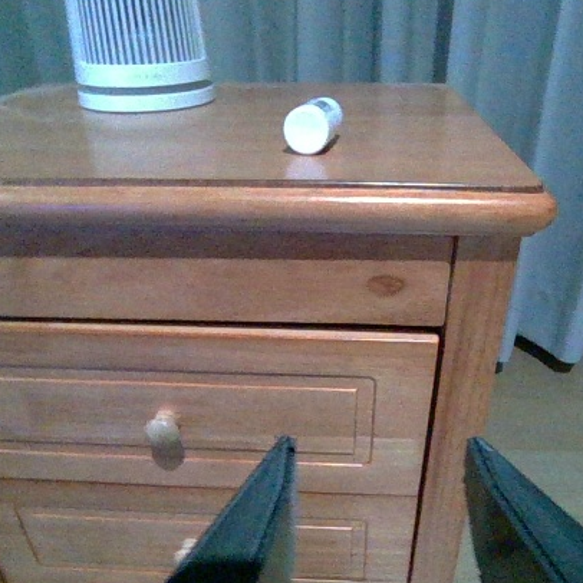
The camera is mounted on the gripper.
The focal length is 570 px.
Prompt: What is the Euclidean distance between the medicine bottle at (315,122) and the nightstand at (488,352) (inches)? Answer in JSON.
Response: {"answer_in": 7}

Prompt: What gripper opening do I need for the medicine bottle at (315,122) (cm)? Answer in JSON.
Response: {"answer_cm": 3}

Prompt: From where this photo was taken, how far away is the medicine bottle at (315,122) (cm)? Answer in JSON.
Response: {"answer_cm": 36}

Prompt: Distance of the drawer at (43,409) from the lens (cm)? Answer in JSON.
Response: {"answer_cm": 41}

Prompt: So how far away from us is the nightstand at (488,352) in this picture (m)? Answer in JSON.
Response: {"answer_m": 0.37}

